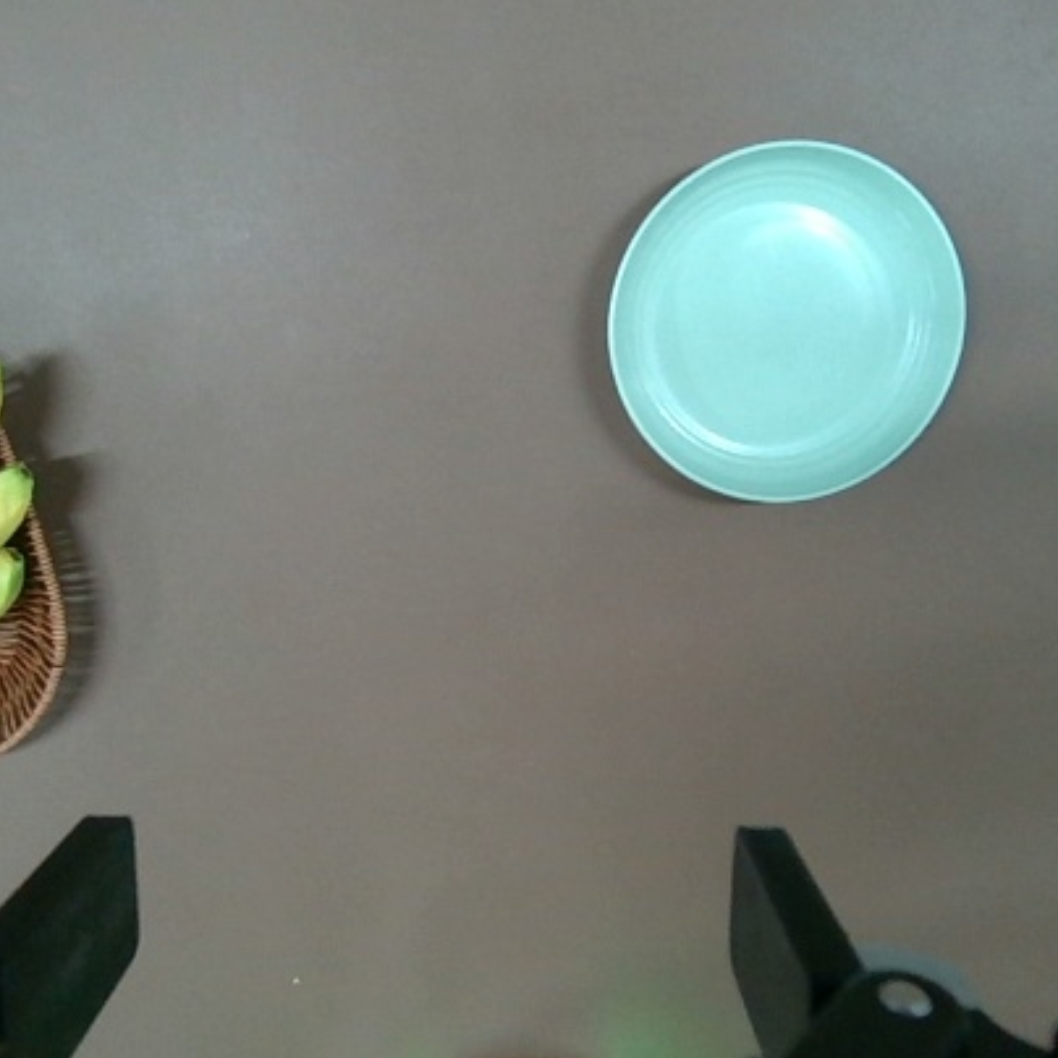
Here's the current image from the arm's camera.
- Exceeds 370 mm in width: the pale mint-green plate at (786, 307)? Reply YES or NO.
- NO
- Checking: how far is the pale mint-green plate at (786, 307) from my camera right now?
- roughly 581 mm
